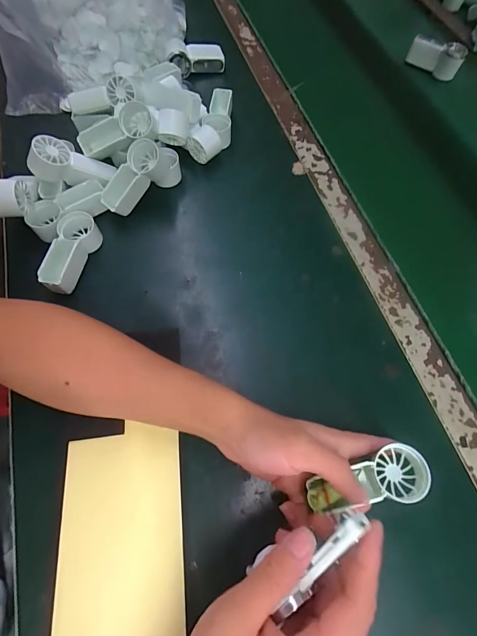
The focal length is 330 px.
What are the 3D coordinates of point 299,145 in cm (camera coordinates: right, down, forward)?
(9.2, -26.1, 47.4)

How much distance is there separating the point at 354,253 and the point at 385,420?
0.201m

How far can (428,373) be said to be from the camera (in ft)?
1.155

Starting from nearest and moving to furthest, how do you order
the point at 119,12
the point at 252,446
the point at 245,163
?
1. the point at 252,446
2. the point at 245,163
3. the point at 119,12

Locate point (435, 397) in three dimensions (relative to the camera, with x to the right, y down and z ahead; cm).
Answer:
(20.7, 8.3, 34.4)

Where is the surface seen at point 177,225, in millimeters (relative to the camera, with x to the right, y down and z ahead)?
(-80, -122, 421)

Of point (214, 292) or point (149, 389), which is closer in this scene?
point (149, 389)

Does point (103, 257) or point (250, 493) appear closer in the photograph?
point (250, 493)

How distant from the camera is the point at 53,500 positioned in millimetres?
316

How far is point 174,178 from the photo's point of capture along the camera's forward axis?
1.391ft

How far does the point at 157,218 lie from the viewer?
426mm

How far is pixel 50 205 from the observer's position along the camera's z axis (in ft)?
1.270

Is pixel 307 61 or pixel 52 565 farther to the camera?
pixel 307 61

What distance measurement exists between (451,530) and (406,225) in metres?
1.011

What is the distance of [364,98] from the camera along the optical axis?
1201 millimetres

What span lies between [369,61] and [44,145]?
3.903 ft

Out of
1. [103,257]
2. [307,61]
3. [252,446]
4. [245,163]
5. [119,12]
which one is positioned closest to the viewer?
[252,446]

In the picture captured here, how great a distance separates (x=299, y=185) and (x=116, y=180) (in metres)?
0.237

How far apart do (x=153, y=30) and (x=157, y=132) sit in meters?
0.228

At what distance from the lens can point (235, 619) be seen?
0.642 feet

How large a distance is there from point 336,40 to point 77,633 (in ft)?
4.830

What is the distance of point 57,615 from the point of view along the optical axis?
28.7 centimetres

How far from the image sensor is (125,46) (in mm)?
483
